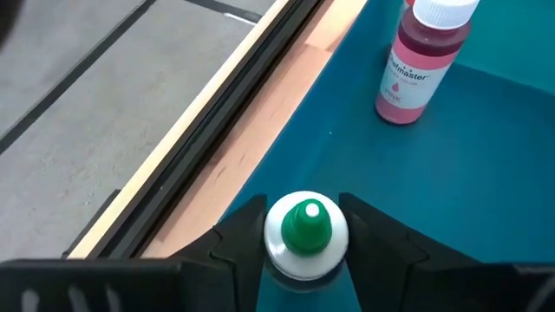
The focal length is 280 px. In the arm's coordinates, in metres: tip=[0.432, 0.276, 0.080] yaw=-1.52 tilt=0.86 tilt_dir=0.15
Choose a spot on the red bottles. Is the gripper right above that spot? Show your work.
Red bottles: at (421, 61)
Spot straight below the gripper: (305, 207)
Gap right in the image ≈ 0.066 m
Gap up in the image ≈ 0.085 m
Image right, in the arm's axes = (cos(yaw), sin(yaw)) = (cos(-1.52), sin(-1.52)) = (0.051, -0.999)
Image up, in the arm's axes = (-sin(yaw), cos(yaw)) = (0.999, 0.051)
Move = gap right × image right + gap up × image up = 0.066 × (0.051, -0.999) + 0.085 × (0.999, 0.051) = (0.088, -0.062) m
New position = tip + move = (0.432, 0.276) + (0.088, -0.062) = (0.520, 0.214) m
Length of the move = √(0.088² + (-0.062)²) = 0.108 m
Lined up (within 0.02 m)? 0.108 ≥ 0.02, so no
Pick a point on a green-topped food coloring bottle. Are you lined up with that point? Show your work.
Green-topped food coloring bottle: at (305, 227)
Spot straight below the gripper: (305, 207)
Gap right in the image ≈ 0.000 m
Gap up in the image ≈ -0.015 m
Image right, in the arm's axes = (cos(yaw), sin(yaw)) = (cos(-1.52), sin(-1.52)) = (0.051, -0.999)
Image up, in the arm's axes = (-sin(yaw), cos(yaw)) = (0.999, 0.051)
Move = gap right × image right + gap up × image up = 0.000 × (0.051, -0.999) + (-0.015) × (0.999, 0.051) = (-0.015, -0.001) m
New position = tip + move = (0.432, 0.276) + (-0.015, -0.001) = (0.417, 0.275) m
Length of the move = √((-0.015)² + (-0.001)²) = 0.015 m
Lined up (within 0.02 m)? 0.015 < 0.02, so yes
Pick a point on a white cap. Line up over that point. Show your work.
White cap: at (279, 250)
Spot straight below the gripper: (305, 207)
Gap right in the image ≈ -0.008 m
Gap up in the image ≈ -0.020 m
Image right, in the arm's axes = (cos(yaw), sin(yaw)) = (cos(-1.52), sin(-1.52)) = (0.051, -0.999)
Image up, in the arm's axes = (-sin(yaw), cos(yaw)) = (0.999, 0.051)
Move = gap right × image right + gap up × image up = -0.008 × (0.051, -0.999) + (-0.020) × (0.999, 0.051) = (-0.020, 0.007) m
New position = tip + move = (0.432, 0.276) + (-0.020, 0.007) = (0.412, 0.283) m
Length of the move = √((-0.020)² + 0.007²) = 0.021 m
Lined up to begin with (within 0.02 m)? 0.021 ≥ 0.02, so no
